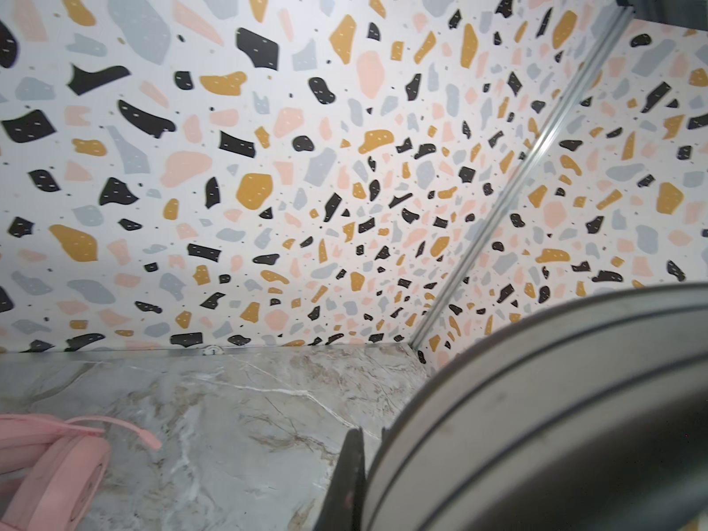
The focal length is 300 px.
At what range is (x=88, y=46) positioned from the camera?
1.198 ft

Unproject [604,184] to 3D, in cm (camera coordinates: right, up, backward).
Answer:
(57.5, 17.2, -64.6)

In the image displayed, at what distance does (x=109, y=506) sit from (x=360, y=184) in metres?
0.581

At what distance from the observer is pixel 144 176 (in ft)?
1.477

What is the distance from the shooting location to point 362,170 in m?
0.592

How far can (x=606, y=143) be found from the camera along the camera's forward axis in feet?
2.139

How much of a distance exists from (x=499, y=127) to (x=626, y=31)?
334mm

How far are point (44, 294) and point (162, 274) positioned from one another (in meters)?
0.146

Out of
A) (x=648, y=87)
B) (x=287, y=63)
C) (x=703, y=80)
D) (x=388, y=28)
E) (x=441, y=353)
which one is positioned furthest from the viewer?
(x=441, y=353)

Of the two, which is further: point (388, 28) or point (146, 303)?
point (146, 303)

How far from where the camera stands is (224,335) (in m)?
0.660

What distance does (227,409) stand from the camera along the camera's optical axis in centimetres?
54.0

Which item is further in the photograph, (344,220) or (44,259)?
(344,220)

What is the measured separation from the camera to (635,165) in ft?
1.996

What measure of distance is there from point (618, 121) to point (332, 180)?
65.8cm

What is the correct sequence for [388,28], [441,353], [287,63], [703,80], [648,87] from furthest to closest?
1. [441,353]
2. [648,87]
3. [703,80]
4. [388,28]
5. [287,63]

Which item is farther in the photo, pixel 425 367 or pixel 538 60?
pixel 425 367

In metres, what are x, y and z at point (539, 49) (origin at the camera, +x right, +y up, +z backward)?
(0.391, 0.422, -0.615)

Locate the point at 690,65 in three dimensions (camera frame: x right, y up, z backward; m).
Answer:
(0.671, 0.373, -0.560)

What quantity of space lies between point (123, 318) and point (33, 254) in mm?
148

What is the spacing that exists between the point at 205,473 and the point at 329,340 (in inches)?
16.36

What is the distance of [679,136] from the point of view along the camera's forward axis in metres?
0.560

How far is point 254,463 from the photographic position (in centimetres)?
48.5
